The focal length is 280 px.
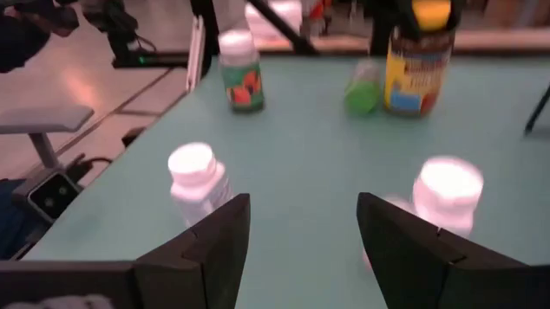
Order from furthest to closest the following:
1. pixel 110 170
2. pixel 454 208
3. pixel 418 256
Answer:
1. pixel 110 170
2. pixel 454 208
3. pixel 418 256

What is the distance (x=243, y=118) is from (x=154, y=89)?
8.175 ft

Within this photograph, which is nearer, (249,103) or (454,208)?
(454,208)

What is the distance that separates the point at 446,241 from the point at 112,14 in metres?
0.749

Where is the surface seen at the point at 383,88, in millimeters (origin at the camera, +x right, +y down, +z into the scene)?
(176, -108, 456)

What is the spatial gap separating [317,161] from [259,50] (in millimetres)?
392

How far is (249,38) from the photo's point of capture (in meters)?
0.398

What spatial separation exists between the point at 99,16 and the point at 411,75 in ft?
2.111

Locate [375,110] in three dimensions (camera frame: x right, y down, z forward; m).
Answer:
(0.149, -0.066, 0.416)

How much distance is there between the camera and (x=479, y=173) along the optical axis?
0.982ft

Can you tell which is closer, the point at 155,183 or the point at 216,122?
the point at 155,183

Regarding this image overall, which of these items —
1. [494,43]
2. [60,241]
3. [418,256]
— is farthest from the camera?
[494,43]

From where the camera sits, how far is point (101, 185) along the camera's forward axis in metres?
0.349

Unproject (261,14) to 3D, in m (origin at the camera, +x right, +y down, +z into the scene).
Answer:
(-0.026, -0.268, 0.534)

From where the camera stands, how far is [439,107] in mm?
403

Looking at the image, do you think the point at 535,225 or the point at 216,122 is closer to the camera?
the point at 535,225

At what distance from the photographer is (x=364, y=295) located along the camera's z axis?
0.217m

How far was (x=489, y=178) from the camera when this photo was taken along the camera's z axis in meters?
0.293

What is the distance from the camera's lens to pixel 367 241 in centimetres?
9.5

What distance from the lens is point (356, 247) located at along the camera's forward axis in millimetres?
249

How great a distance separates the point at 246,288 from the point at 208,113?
11.93 inches

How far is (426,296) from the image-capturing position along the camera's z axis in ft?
0.212

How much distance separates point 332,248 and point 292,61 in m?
0.439
